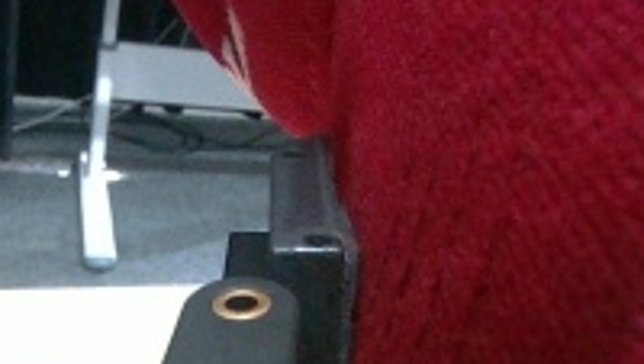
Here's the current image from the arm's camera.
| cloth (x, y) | (555, 156) |
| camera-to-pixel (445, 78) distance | 6.6 cm. |
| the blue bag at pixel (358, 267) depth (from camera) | Not in view. |
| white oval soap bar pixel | Not in this picture. |
